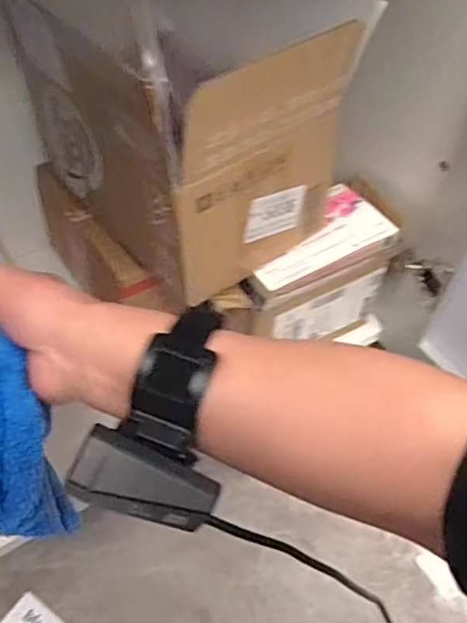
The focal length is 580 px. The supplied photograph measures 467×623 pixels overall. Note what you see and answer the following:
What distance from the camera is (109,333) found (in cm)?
29.5

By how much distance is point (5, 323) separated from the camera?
0.309 metres

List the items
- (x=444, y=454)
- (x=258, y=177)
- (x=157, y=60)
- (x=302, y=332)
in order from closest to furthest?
(x=444, y=454)
(x=157, y=60)
(x=258, y=177)
(x=302, y=332)

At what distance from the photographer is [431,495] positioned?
0.816 ft

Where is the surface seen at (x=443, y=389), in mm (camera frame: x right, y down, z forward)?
(91, 34, 260)

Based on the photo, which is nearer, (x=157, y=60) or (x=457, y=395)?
(x=457, y=395)

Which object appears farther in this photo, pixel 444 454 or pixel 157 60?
pixel 157 60

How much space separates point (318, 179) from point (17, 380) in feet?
0.950

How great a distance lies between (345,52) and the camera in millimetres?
388

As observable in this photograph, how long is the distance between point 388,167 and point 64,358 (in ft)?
1.150

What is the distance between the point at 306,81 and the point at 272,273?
16.0cm

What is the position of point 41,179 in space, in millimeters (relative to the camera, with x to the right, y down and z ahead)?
(-200, -137, 598)

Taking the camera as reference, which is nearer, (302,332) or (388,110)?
(388,110)

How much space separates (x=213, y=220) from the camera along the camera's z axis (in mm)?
415

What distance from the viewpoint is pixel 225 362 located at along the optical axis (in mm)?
285

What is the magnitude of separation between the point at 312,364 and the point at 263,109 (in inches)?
7.30

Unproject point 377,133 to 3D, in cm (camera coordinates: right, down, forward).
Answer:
(12.6, -15.5, 51.6)

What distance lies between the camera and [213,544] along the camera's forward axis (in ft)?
2.079

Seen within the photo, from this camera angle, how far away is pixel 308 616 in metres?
0.594

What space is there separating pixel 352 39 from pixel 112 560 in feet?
1.770

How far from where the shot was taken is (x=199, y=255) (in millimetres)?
428

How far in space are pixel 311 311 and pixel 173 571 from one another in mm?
315

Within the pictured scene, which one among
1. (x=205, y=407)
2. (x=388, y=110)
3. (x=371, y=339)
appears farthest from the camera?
(x=371, y=339)
